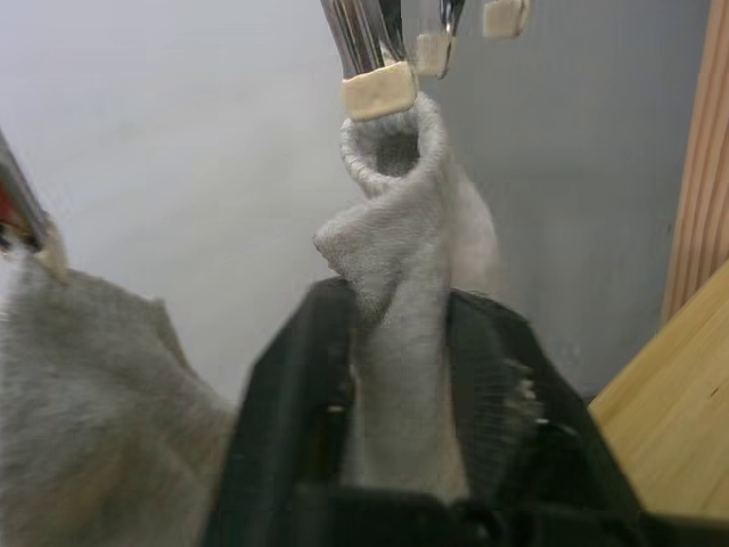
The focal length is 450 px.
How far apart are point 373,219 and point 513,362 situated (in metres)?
0.038

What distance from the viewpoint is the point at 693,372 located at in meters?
0.240

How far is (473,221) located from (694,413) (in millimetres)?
198

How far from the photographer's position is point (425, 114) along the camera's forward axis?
9.8 cm

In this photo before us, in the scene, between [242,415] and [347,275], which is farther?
[347,275]

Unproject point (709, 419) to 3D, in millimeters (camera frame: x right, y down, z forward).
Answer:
(169, 70, 216)

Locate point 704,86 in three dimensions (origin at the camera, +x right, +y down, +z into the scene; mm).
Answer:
(247, -138, 319)

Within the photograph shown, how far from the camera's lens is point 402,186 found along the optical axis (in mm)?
90

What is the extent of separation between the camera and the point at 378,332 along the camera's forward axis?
3.75 inches

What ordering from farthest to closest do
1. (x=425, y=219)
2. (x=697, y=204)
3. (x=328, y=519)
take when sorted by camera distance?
1. (x=697, y=204)
2. (x=425, y=219)
3. (x=328, y=519)

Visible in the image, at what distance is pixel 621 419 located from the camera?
231 mm

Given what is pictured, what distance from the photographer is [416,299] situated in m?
0.093

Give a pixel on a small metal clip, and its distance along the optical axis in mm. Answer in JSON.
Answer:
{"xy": [376, 68], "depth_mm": 96}

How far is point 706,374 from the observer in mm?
236

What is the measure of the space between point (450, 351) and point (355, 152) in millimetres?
51

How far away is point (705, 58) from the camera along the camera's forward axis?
31.1cm

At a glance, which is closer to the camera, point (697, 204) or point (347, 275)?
point (347, 275)

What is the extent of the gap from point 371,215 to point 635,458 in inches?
8.04
